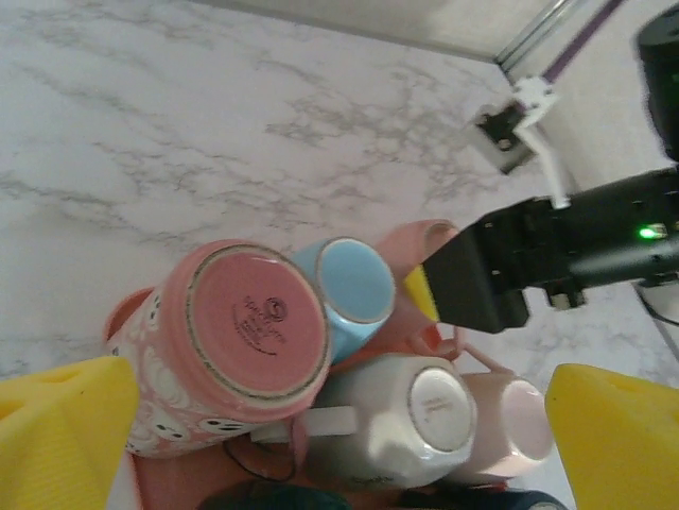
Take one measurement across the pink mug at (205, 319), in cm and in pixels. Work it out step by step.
Real size ≈ 7.9 cm
Endpoints: (185, 258), (243, 432)
Size in the image = √((243 - 185)² + (432 - 258)²) = 183 px
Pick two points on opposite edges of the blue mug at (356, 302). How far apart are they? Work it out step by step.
Real size ≈ 6.2 cm
Endpoints: (331, 239), (370, 337)
Size in the image = √((370 - 331)² + (337 - 239)²) = 105 px
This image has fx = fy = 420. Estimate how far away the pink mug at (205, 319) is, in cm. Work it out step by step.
Depth = focal length · real size / size in the image = 420 · 7.9 / 183 = 18.1 cm
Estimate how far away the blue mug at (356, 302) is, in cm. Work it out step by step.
Depth = focal length · real size / size in the image = 420 · 6.2 / 105 = 24.8 cm
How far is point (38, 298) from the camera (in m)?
0.254
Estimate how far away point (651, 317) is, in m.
0.651
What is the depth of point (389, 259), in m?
0.289
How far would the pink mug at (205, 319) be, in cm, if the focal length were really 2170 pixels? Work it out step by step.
Depth = focal length · real size / size in the image = 2170 · 7.9 / 183 = 93.7 cm
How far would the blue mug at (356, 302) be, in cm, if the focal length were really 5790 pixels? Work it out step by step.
Depth = focal length · real size / size in the image = 5790 · 6.2 / 105 = 341.9 cm
